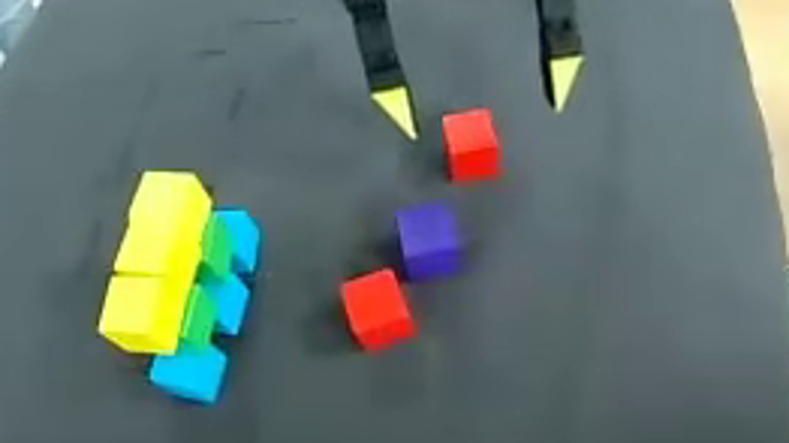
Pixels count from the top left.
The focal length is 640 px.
Compared with the purple cube at (x=429, y=227), which side edge of the frame is the yellow cube at (x=140, y=317) farther from, left or right?
right
Would a block dropped immediately to the image-left of the yellow cube at (x=140, y=317) crowd the space between the yellow cube at (x=140, y=317) and the red cube at (x=374, y=296)?
no
Compared with the yellow cube at (x=140, y=317), does the purple cube at (x=429, y=227) have more room between it and the photo's bottom edge?
yes
